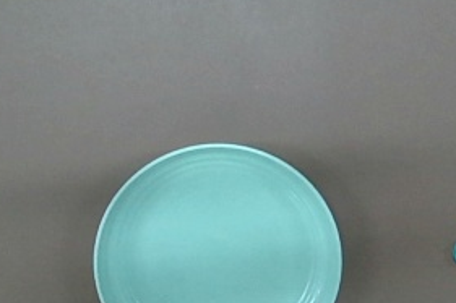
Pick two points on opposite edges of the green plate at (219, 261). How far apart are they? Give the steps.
Real size ≈ 19.7 cm
Edges: (94, 262), (341, 262)
Size in pixels = 341 − 94 = 247 px
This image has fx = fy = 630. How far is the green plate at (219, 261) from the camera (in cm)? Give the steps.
Distance from the camera = focal length × real size ÷ size in pixels = 630 × 19.7 ÷ 247 = 50.2 cm
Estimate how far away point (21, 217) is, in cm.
51.6
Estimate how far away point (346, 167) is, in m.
0.515
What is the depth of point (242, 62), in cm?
49.6
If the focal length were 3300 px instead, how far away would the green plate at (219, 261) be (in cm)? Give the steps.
Distance from the camera = focal length × real size ÷ size in pixels = 3300 × 19.7 ÷ 247 = 263.2 cm
